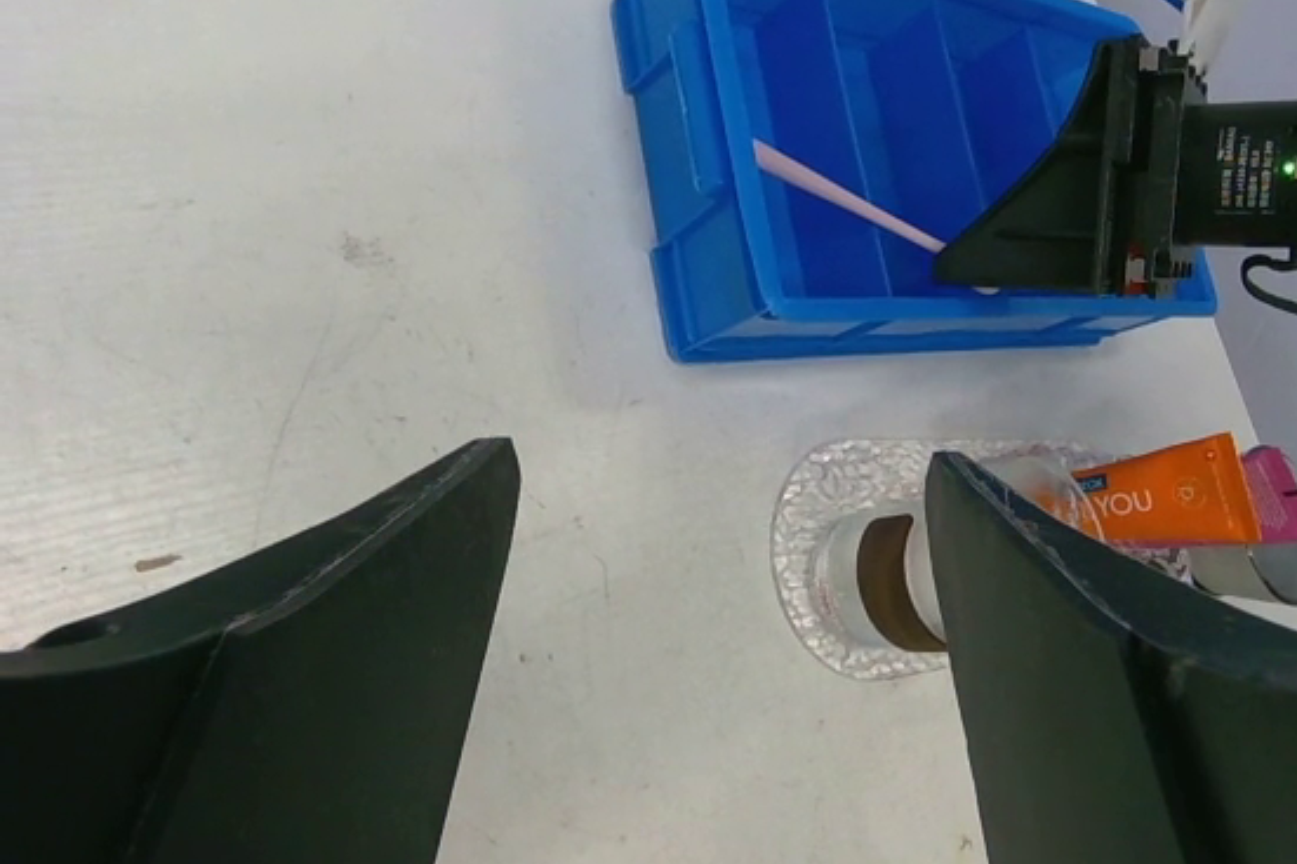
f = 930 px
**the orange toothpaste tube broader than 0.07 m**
no

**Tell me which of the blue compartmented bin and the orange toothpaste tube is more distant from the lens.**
That's the blue compartmented bin.

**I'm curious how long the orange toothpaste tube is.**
Maybe 0.064 m.

